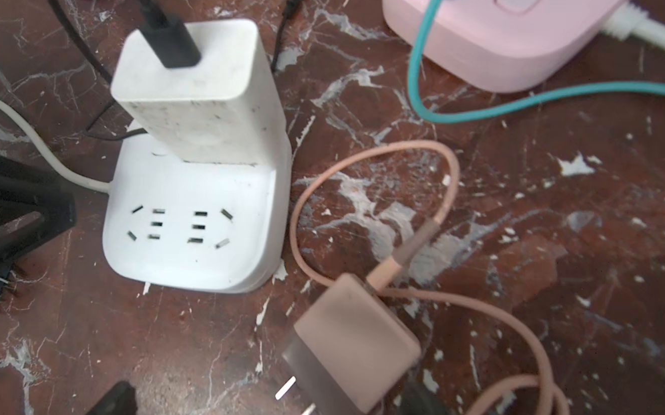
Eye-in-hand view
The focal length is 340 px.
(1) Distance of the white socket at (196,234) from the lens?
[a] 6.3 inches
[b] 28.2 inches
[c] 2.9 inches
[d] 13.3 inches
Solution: [a] 6.3 inches
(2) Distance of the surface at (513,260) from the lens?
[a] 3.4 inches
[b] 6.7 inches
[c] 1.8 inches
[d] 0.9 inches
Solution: [b] 6.7 inches
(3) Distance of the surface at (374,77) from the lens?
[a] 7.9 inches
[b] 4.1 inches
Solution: [a] 7.9 inches
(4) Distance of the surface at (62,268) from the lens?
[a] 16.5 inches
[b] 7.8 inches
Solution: [b] 7.8 inches
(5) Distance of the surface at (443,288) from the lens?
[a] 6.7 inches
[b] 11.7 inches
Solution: [a] 6.7 inches
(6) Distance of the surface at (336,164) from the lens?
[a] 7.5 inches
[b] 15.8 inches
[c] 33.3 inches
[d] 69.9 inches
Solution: [a] 7.5 inches
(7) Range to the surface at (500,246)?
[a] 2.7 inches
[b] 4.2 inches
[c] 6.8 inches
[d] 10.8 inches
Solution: [c] 6.8 inches
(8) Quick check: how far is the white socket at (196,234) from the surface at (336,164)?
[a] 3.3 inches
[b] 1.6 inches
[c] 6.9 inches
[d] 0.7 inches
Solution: [a] 3.3 inches
